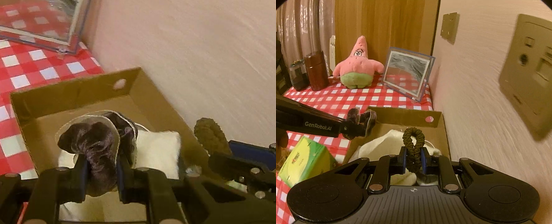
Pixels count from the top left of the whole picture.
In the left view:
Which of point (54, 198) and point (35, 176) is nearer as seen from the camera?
point (54, 198)

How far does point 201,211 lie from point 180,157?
0.279 metres

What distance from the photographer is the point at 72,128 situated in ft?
0.490

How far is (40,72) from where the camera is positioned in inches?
14.75

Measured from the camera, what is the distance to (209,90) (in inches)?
11.74

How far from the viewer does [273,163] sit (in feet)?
0.554

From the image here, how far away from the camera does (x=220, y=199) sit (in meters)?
0.082

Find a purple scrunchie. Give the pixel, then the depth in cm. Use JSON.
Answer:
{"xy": [92, 147], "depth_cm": 14.2}

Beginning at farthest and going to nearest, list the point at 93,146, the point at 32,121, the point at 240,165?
the point at 32,121 → the point at 240,165 → the point at 93,146

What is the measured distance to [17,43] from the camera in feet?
1.300

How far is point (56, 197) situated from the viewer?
75 millimetres

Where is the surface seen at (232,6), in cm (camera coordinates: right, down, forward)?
(11.5, -12.0, 23.8)

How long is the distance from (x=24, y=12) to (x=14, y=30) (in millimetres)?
42

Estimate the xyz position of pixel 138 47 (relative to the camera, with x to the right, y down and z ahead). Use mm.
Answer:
(3, -105, 374)

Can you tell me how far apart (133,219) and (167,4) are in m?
0.295

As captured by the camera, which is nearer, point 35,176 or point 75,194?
point 75,194

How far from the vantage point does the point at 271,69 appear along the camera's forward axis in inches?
8.90

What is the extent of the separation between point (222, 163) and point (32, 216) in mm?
164
